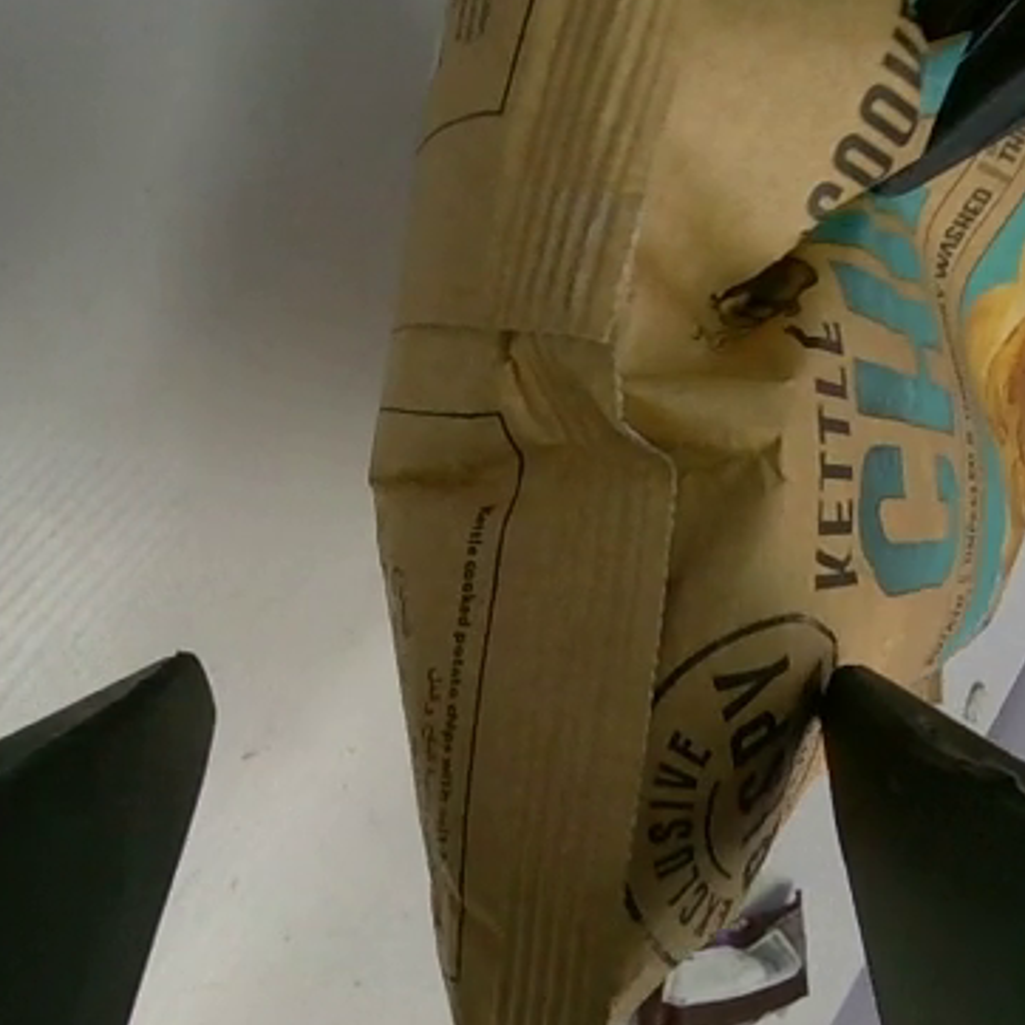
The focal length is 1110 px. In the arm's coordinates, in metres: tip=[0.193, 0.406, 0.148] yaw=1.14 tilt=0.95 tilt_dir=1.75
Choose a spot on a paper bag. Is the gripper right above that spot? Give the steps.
Paper bag: pixel (712, 437)
Spot straight below the gripper: (511, 683)
Offset right in the image ≈ 0.010 m
Offset up in the image ≈ 0.036 m
Image right, in the arm's axes = (cos(yaw), sin(yaw)) = (cos(1.14), sin(1.14)) = (0.418, 0.909)
Image up, in the arm's axes = (-sin(yaw), cos(yaw)) = (-0.909, 0.418)
Move = offset right × image right + offset up × image up = 0.010 × (0.418, 0.909) + 0.036 × (-0.909, 0.418) = (-0.029, 0.024) m
Goal = tip + move = (0.193, 0.406) + (-0.029, 0.024) = (0.164, 0.430) m
Length of the move = √((-0.029)² + 0.024²) = 0.038 m
Lined up (within 0.02 m)? 0.038 ≥ 0.02, so no
